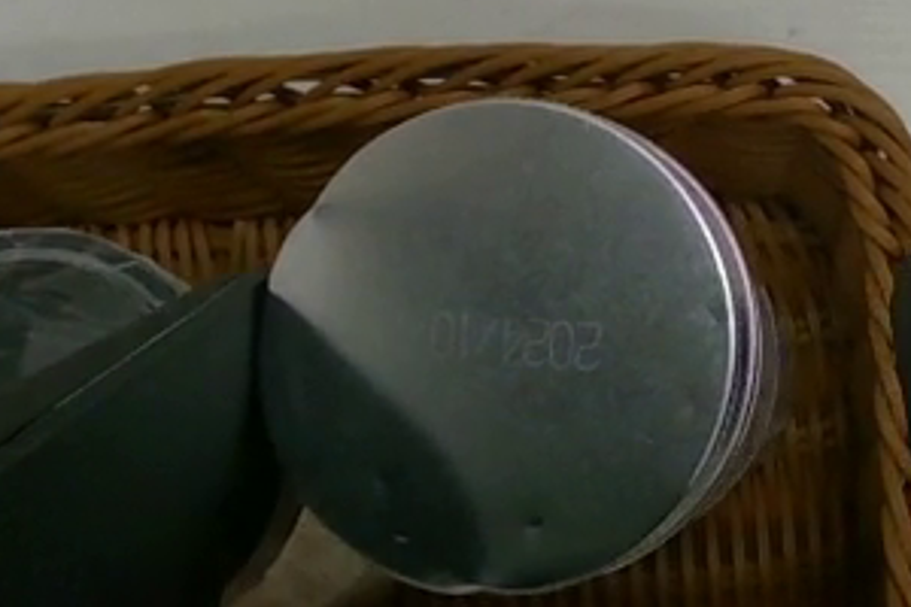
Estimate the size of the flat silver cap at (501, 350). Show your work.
Physical size ≈ 5.7 cm
Edge pixels: (279, 457), (733, 240)
Size in pixels = √((733 − 279)² + (457 − 240)²) = 503 px
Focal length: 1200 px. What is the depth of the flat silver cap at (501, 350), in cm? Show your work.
Distance from the camera = focal length × physical size ÷ size in pixels = 1200 × 5.7 ÷ 503 = 13.6 cm
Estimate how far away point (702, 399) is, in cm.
12.8
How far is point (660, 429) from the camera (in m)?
0.128
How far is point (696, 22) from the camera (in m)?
0.317
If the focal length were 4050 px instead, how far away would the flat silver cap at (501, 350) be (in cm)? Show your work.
Distance from the camera = focal length × physical size ÷ size in pixels = 4050 × 5.7 ÷ 503 = 45.9 cm
